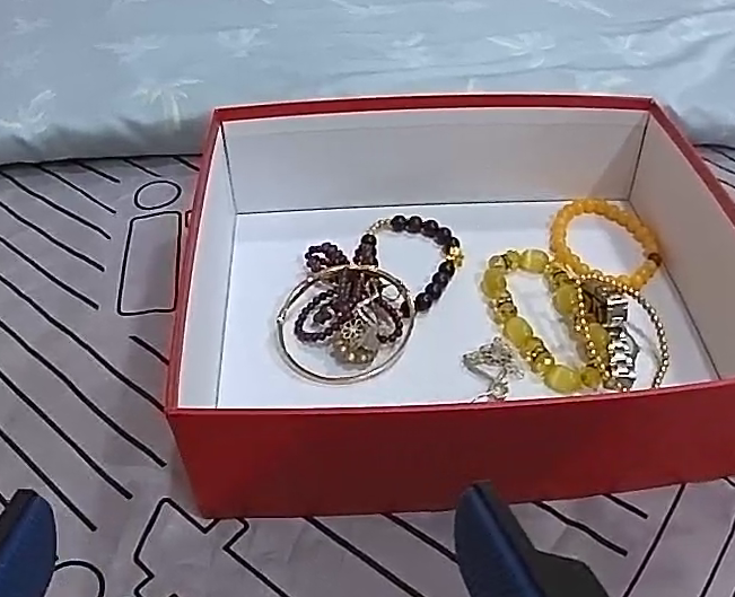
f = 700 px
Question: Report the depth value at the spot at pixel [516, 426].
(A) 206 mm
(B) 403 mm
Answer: (A) 206 mm

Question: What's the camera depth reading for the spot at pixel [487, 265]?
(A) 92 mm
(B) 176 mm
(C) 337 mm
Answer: (C) 337 mm

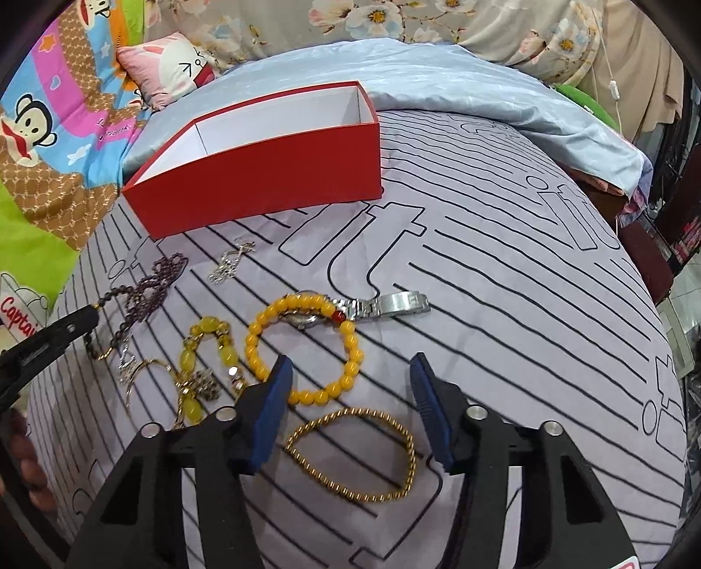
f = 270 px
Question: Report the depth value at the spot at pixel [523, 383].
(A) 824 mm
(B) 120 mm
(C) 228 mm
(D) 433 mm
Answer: (B) 120 mm

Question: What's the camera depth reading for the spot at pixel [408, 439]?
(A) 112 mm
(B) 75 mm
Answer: (A) 112 mm

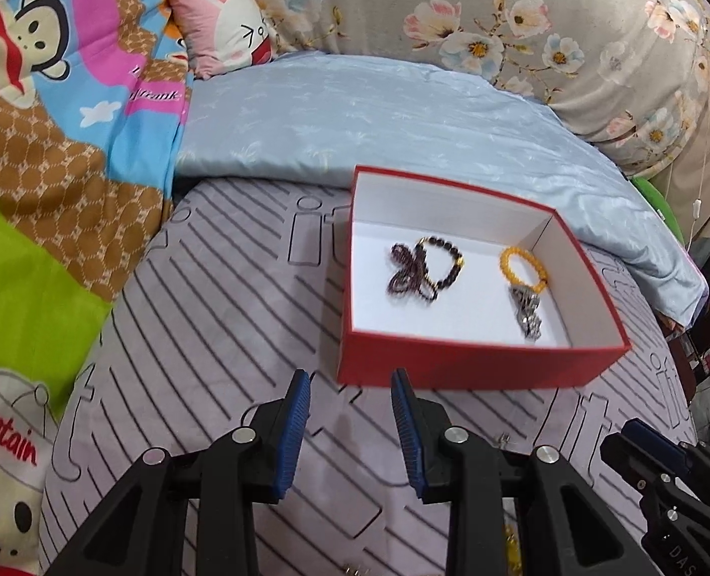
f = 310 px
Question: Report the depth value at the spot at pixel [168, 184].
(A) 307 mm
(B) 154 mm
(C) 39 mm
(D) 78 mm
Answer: (A) 307 mm

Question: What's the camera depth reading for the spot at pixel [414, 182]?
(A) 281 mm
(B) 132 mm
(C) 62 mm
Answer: (A) 281 mm

